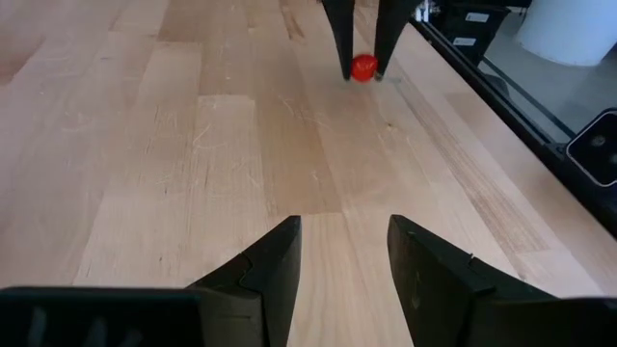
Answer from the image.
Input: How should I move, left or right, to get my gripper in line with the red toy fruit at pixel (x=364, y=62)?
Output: Right.
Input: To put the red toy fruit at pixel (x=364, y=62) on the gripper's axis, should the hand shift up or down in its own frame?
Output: Up.
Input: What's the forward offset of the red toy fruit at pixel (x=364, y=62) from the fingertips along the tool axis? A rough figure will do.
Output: Approx. 19 cm.
